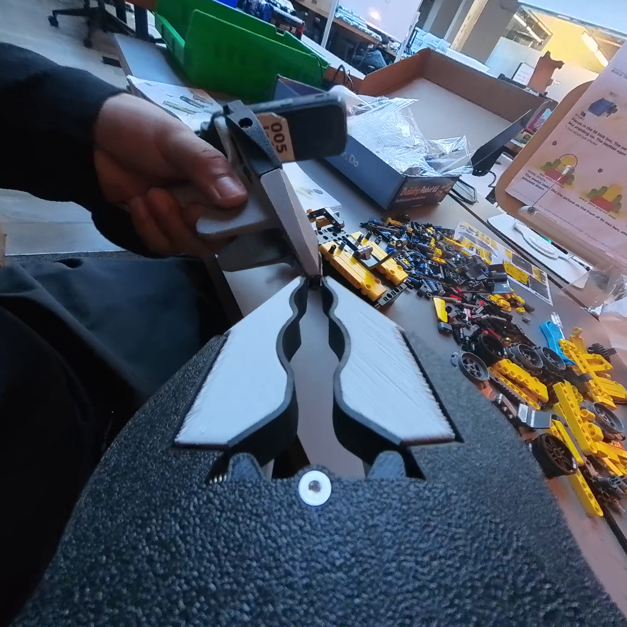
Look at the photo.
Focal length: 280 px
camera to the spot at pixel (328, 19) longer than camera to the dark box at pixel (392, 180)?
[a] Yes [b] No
[a]
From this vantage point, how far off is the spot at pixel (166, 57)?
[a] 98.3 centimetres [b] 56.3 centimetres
[b]
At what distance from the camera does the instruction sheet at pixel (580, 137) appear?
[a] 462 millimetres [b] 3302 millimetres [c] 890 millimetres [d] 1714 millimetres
[a]
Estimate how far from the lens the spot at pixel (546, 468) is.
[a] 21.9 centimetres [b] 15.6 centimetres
[a]
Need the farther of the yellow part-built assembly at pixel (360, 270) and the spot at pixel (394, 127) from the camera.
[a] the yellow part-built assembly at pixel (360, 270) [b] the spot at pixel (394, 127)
[b]
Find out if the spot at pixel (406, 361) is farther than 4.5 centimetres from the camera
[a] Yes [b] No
[a]
